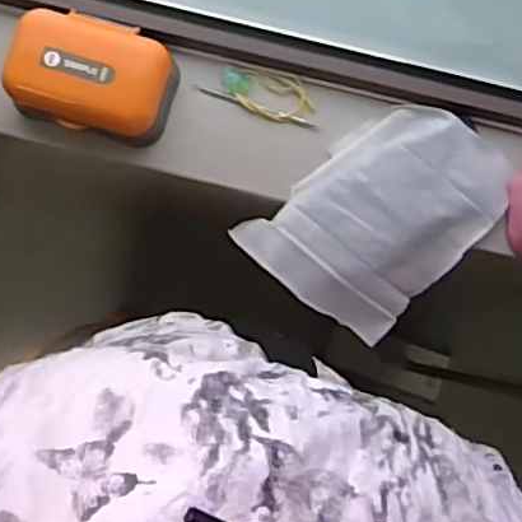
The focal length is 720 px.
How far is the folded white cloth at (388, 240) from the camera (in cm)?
59.5
